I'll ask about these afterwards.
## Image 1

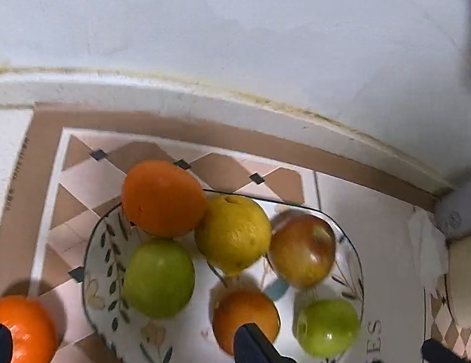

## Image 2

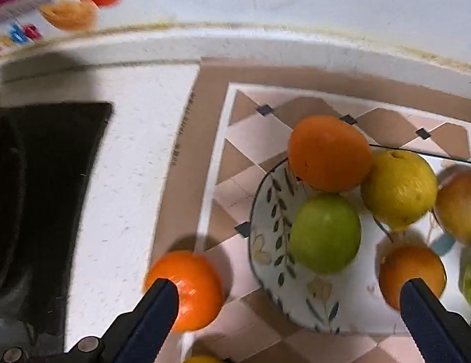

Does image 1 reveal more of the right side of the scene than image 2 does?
yes
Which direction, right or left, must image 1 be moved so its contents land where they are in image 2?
right
